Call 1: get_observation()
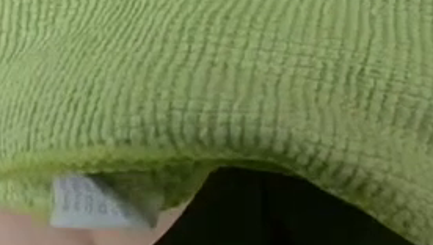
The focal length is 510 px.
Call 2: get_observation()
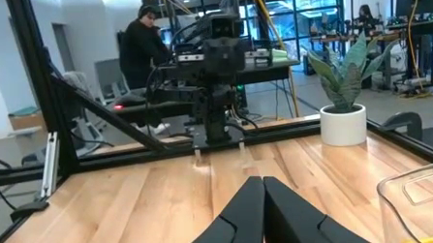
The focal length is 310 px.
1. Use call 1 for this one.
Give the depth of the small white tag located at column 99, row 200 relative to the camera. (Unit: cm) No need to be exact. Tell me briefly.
11 centimeters.
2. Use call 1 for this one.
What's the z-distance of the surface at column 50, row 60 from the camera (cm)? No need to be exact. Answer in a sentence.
That's 11 centimeters.
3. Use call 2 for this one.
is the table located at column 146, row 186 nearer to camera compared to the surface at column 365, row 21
yes
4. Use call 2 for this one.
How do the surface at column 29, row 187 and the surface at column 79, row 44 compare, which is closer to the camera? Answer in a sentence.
That's the surface at column 29, row 187.
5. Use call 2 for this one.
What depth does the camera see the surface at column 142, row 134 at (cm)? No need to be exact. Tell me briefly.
76 centimeters from the camera.
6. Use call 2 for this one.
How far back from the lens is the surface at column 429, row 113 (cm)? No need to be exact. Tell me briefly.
Maybe 330 centimeters.
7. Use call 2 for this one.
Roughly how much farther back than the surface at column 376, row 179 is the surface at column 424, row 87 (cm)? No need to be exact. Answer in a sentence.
My estimate is 350 centimeters.
